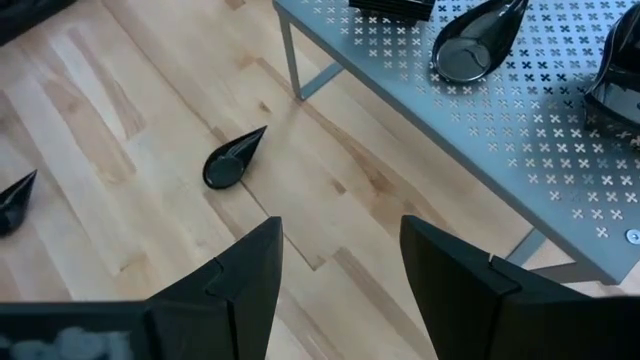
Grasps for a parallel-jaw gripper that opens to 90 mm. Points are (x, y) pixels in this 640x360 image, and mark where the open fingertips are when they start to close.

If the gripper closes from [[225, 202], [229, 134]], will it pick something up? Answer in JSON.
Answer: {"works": true}

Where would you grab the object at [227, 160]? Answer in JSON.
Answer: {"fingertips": [[211, 146], [258, 170]]}

